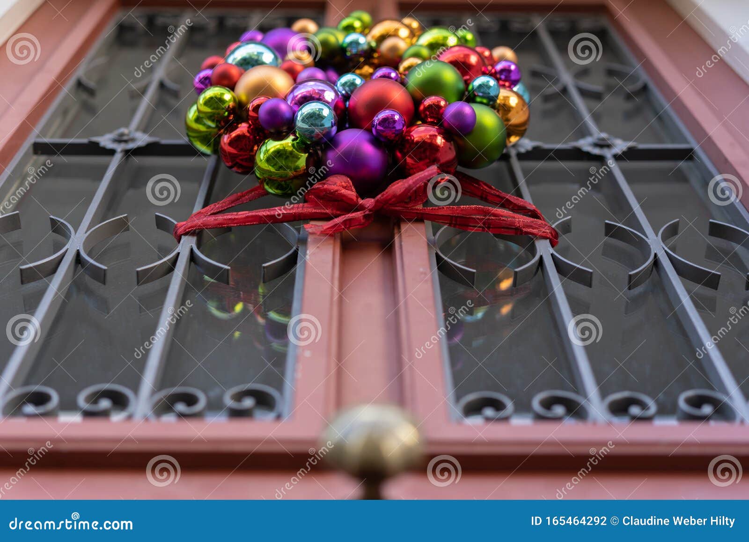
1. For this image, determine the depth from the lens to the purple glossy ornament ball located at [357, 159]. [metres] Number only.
1.27
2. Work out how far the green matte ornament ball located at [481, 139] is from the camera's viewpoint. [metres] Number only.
1.30
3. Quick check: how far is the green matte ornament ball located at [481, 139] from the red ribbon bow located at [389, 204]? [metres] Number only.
0.12
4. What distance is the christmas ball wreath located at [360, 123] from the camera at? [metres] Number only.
1.30
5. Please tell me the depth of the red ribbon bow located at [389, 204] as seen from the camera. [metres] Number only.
1.28
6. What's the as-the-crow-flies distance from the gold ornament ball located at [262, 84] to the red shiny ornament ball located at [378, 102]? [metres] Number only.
0.14
